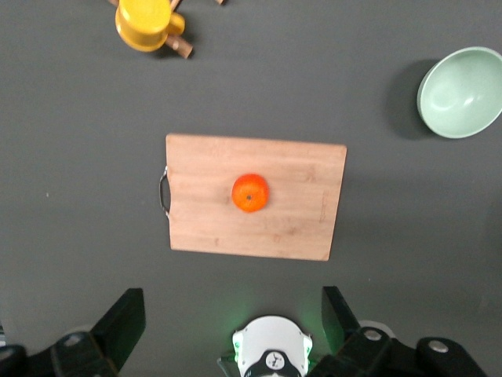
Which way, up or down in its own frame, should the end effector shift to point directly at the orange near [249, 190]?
In the gripper's frame, the vertical direction toward the orange near [249, 190] is up.
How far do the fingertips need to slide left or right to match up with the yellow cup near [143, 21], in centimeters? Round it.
14 cm left to line up with the yellow cup near [143, 21].
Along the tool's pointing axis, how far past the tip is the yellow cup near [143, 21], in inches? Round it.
Estimated 11 in.
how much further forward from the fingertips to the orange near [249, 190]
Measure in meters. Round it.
Still 0.37 m.
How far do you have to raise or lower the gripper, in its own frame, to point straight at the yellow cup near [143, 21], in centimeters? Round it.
For the arm to point straight at the yellow cup near [143, 21], its up/down shift in gripper coordinates is 27 cm up.
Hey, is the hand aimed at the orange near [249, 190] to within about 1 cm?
no
